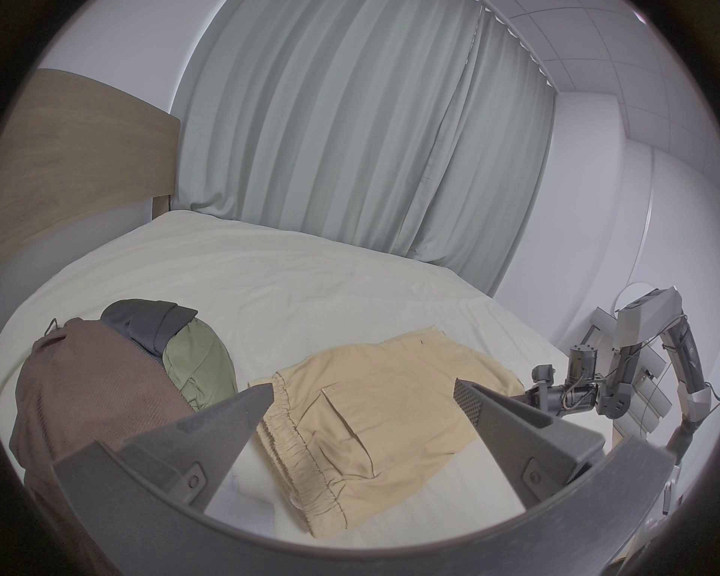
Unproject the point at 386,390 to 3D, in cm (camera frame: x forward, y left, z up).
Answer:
(25.2, -3.8, -14.2)

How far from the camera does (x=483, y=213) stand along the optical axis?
54.43 inches

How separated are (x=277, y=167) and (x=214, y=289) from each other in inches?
33.11

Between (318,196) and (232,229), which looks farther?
(318,196)

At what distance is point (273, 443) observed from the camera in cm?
15.3

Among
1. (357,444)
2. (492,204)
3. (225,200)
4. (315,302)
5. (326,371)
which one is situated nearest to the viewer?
(357,444)

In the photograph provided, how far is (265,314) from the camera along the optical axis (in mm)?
351

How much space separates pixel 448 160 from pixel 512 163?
2.518 ft

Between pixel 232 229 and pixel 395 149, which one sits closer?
pixel 232 229

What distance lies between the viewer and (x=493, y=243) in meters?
1.563

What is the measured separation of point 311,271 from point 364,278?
19.8 centimetres

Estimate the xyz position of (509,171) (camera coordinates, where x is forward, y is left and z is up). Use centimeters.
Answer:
(124.1, -127.1, 100.1)

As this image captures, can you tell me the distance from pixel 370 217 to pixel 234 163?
838 mm

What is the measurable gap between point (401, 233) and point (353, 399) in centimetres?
121.9

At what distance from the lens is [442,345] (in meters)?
0.423

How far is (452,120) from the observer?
3.040ft

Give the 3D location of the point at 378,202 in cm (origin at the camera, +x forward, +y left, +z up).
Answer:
(116.5, -12.0, 54.8)

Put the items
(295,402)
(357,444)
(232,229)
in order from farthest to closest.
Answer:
1. (232,229)
2. (295,402)
3. (357,444)

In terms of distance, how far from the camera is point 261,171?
850 millimetres

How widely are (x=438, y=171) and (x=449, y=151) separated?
0.163 metres

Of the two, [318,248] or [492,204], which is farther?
[492,204]

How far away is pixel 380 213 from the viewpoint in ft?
3.939

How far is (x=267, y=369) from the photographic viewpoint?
0.251 m
